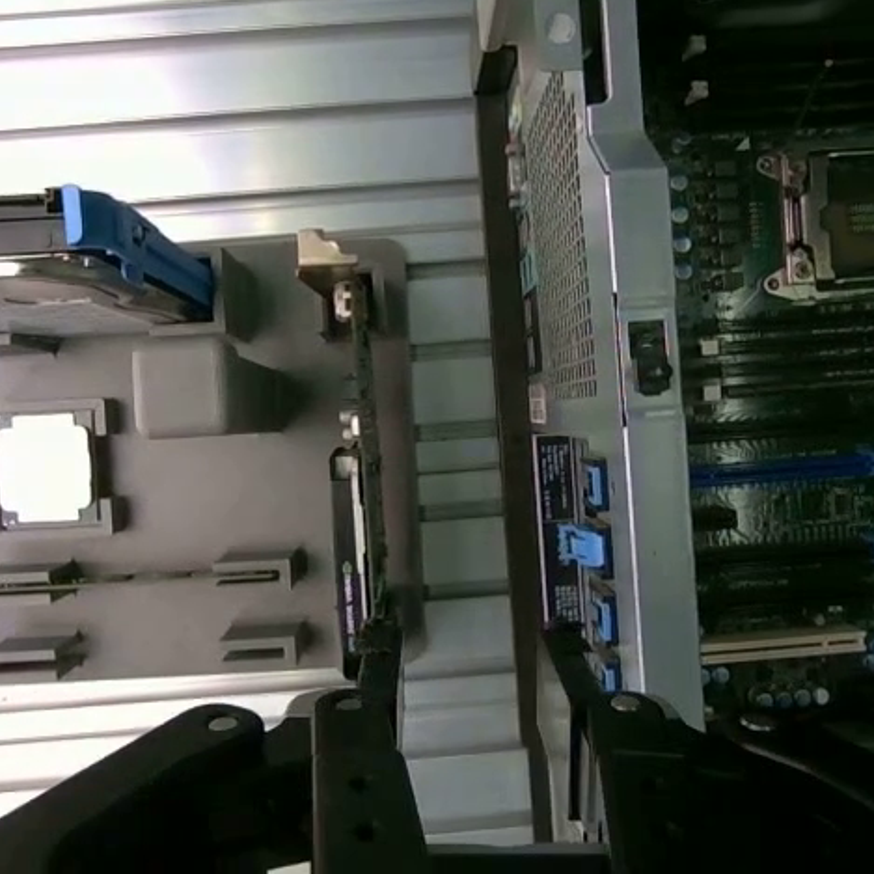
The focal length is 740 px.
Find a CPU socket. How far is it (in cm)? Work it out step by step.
Position in the image: (869, 204)
Opposite edges: (861, 139), (871, 295)
Size in pixels = √((871 - 861)² + (295 - 139)²) = 156 px
Real size ≈ 7.3 cm
Distance = focal length × real size / size in pixels = 740 × 7.3 / 156 = 34.6 cm
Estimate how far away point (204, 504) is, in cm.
35.8
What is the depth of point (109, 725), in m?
0.368
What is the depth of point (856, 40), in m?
0.339
